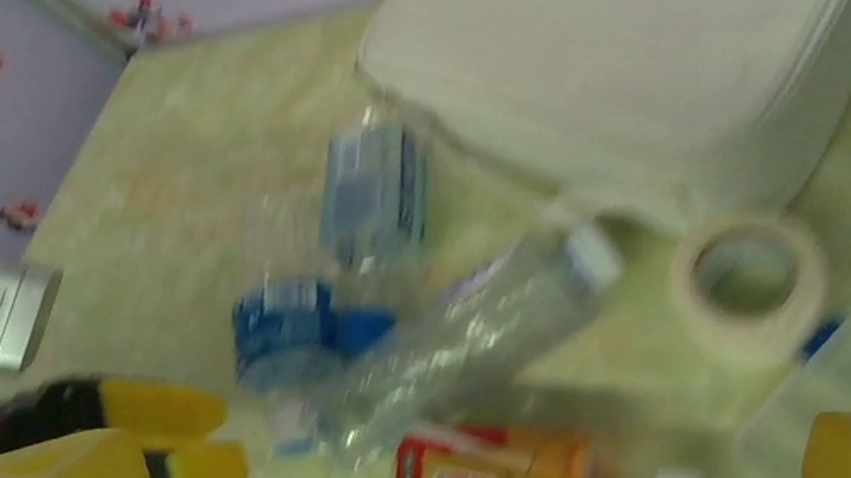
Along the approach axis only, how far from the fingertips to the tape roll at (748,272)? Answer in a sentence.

Along the tool axis, the tape roll at (748,272) sits beyond the tool tip by 7.2 in.

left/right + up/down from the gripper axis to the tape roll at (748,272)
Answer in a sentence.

To line the gripper up with the tape roll at (748,272) in its own frame, it should move 5.0 in right and 3.2 in down.

